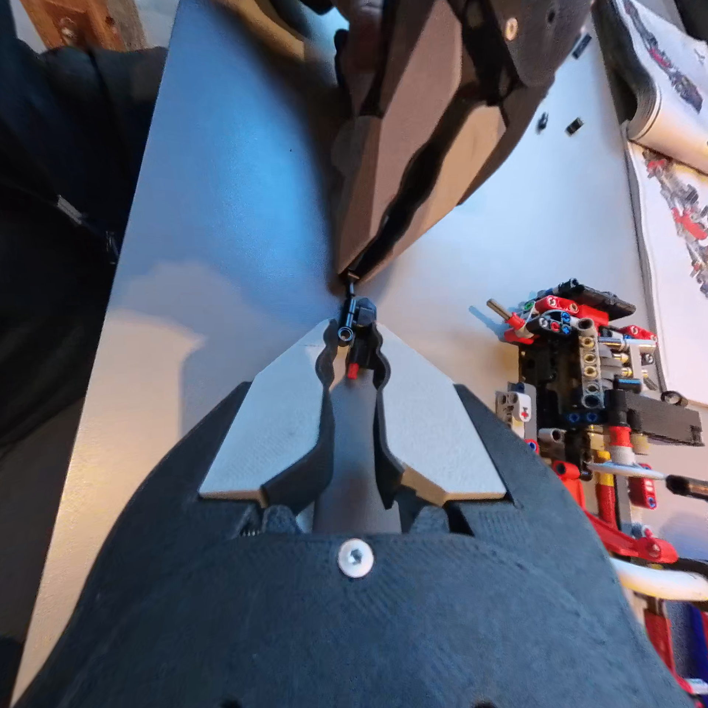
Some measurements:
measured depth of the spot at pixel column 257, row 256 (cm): 15.2
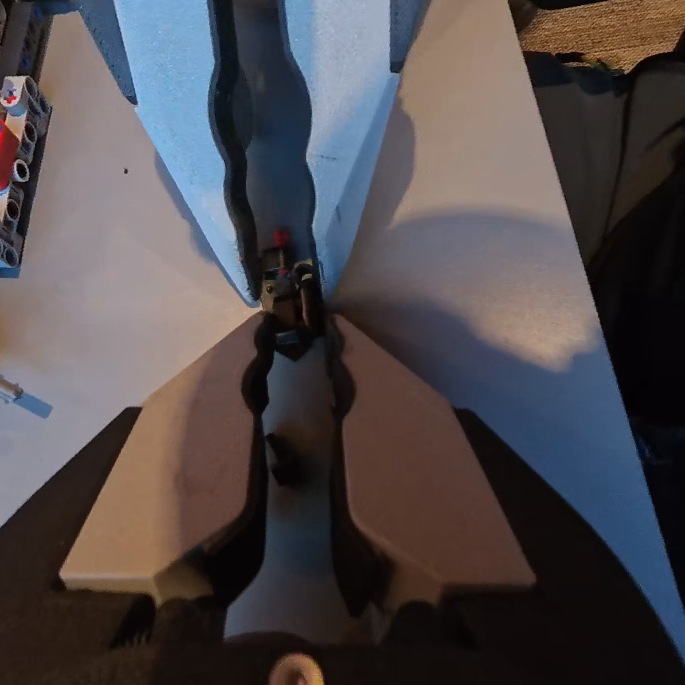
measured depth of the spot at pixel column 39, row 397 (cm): 14.6
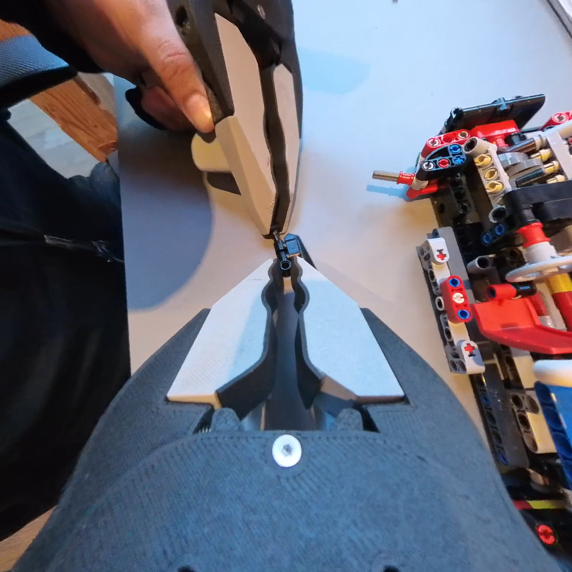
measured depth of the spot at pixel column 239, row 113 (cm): 12.0
